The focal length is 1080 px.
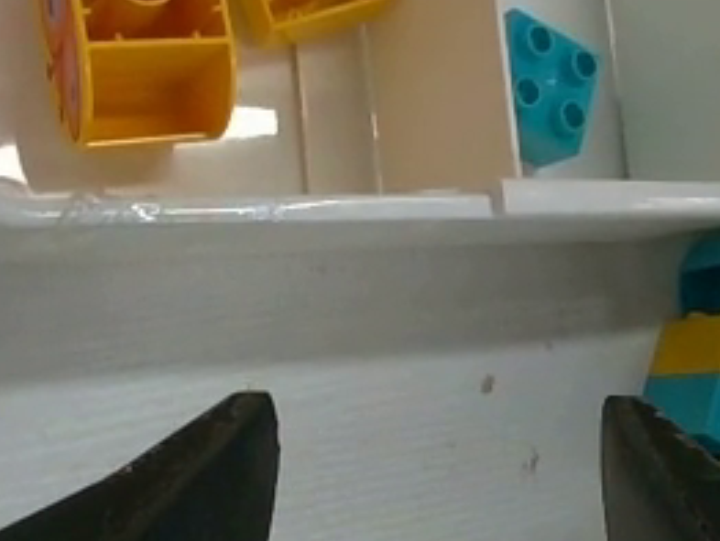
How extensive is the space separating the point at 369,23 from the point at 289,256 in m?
0.065

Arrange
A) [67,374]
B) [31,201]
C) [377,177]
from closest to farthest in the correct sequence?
1. [31,201]
2. [67,374]
3. [377,177]

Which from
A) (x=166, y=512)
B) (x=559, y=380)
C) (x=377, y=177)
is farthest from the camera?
(x=559, y=380)

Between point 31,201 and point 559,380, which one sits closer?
point 31,201

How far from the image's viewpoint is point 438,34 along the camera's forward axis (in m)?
0.254

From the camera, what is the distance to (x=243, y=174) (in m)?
0.275

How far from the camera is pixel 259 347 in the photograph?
273mm

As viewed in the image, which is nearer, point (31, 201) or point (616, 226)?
point (31, 201)

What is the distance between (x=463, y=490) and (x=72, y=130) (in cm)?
13.8

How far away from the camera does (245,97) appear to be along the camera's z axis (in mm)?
278

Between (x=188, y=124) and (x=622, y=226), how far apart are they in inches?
4.11

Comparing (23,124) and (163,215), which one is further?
(23,124)

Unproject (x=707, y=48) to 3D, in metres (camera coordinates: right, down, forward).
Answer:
(0.097, -0.062, 0.291)

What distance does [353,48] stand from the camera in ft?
0.946

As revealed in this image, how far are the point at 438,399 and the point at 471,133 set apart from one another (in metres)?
0.082

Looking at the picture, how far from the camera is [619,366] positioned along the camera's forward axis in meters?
0.321

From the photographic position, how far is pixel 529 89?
0.287 meters

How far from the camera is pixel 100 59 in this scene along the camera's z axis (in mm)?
223

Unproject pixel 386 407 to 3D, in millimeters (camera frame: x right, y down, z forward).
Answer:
(7, 36, 285)

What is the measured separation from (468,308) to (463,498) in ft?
0.172

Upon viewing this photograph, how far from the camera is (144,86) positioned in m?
0.234

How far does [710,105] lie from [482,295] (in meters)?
0.083

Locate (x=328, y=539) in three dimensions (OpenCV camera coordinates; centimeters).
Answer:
(-0.8, 6.8, 27.3)
